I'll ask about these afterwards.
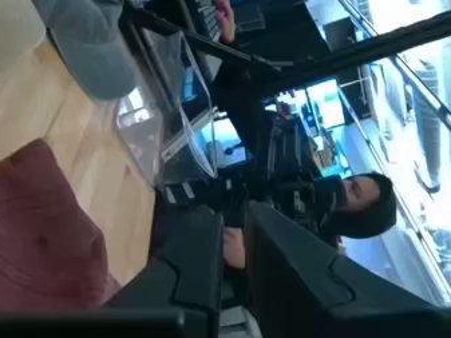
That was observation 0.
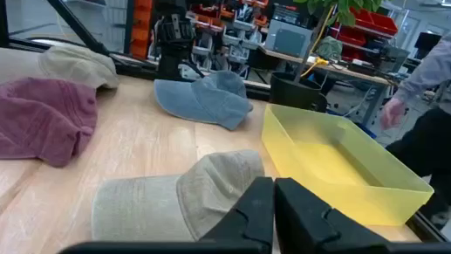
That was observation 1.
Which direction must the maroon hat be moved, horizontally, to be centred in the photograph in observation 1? Right
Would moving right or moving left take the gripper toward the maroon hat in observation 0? Left
